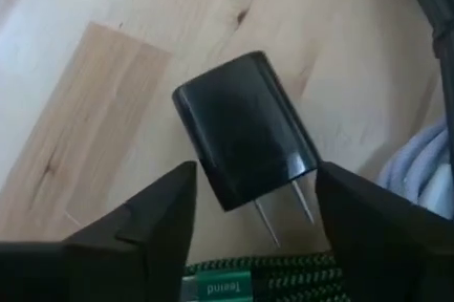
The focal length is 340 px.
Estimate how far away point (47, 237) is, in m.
0.12
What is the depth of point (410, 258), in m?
0.06
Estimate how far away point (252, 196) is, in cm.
10.1
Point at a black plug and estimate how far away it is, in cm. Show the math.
Location: (245, 129)
Edges: (207, 176), (304, 127)
Span in the image = √((304 − 207)² + (176 − 127)²) = 109 px
True span ≈ 3.3 cm
Depth = focal length × true span ÷ span in the image = 340 × 3.3 ÷ 109 = 10.3 cm
